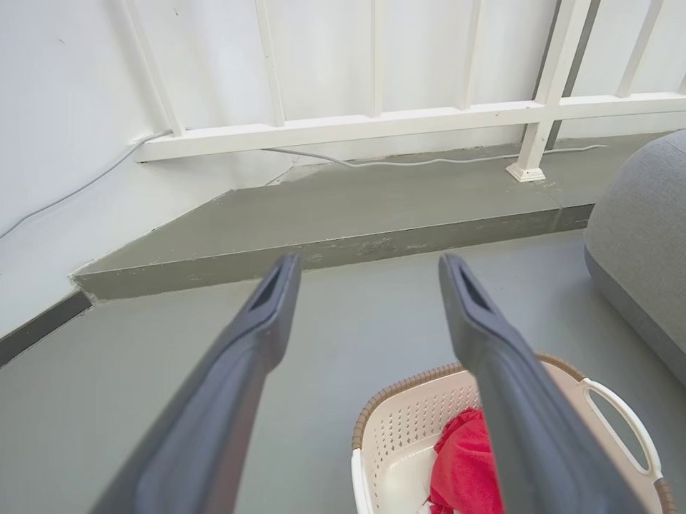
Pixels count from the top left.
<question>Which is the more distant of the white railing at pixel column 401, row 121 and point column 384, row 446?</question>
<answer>The white railing at pixel column 401, row 121.</answer>
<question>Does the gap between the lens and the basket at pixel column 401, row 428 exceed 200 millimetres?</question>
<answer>Yes.</answer>
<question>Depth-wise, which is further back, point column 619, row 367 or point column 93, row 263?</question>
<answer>Point column 93, row 263.</answer>
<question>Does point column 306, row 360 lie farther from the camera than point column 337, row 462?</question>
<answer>Yes.</answer>
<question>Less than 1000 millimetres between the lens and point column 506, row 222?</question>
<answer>Yes.</answer>
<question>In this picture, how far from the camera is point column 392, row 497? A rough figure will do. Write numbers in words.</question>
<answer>Four hundred forty millimetres.</answer>
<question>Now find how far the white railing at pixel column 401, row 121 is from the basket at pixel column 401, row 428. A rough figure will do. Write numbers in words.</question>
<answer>Five hundred fifty-eight millimetres.</answer>
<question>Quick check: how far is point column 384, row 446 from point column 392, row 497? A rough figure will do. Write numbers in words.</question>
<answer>Seventy-five millimetres.</answer>
